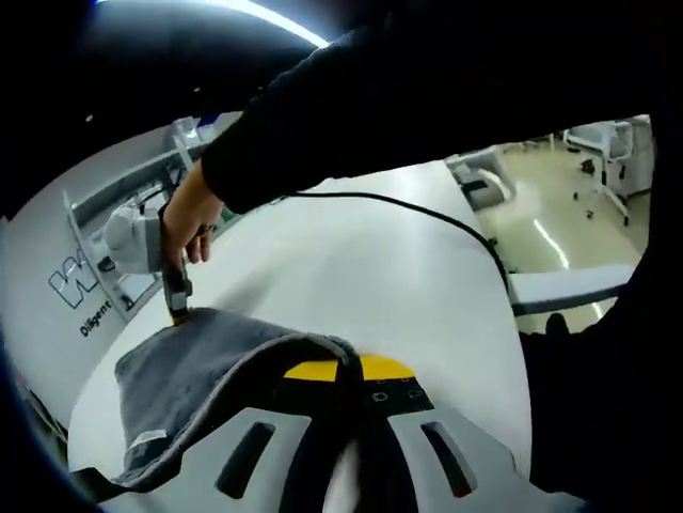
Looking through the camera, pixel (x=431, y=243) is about 19.9 centimetres away.
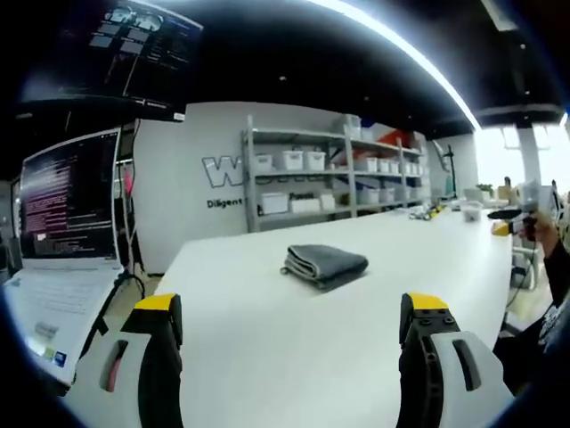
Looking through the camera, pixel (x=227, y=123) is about 256.3 centimetres away.
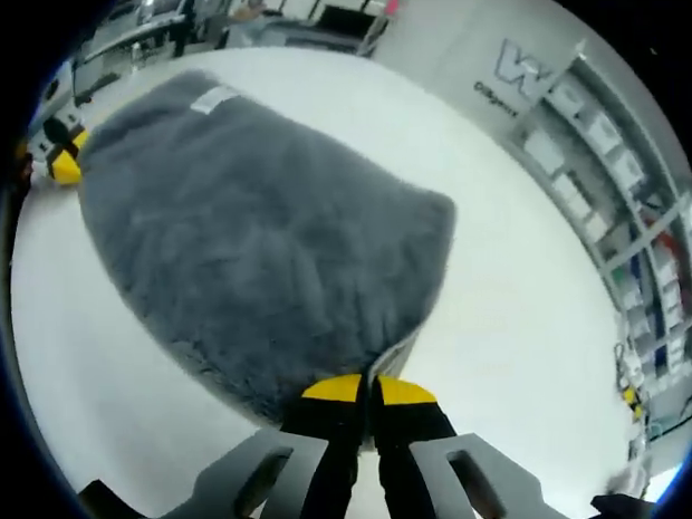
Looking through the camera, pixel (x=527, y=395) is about 14.3 centimetres away.
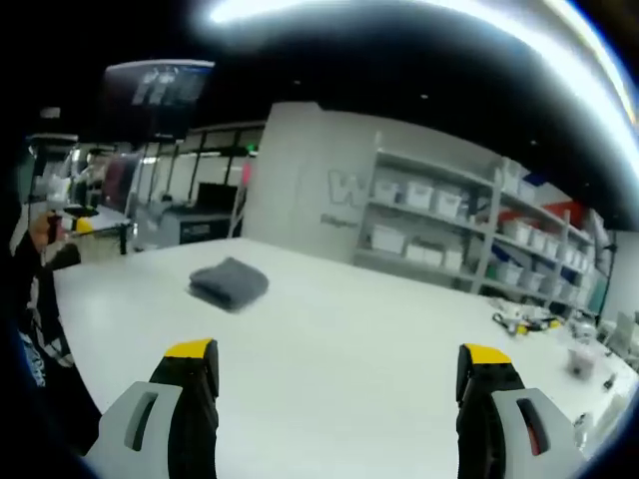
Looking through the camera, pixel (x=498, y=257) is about 246.2 centimetres away.
